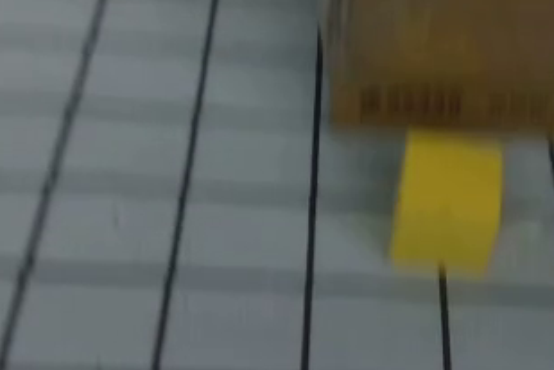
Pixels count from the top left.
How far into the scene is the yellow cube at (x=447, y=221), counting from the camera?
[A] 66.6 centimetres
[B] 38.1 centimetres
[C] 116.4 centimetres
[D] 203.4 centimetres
[B]
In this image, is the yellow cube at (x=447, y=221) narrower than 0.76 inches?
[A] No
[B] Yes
[A]
